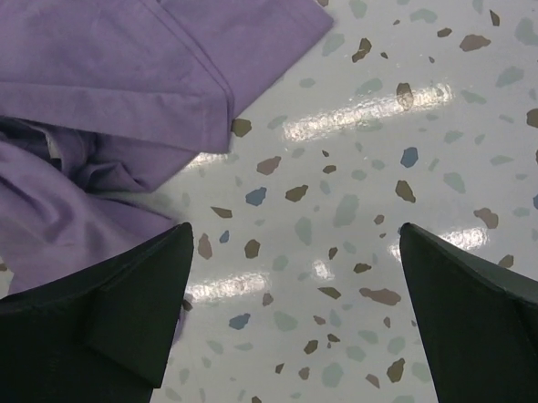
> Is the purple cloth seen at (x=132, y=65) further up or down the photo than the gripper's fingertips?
up
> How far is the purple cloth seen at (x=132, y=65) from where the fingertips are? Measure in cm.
22.8
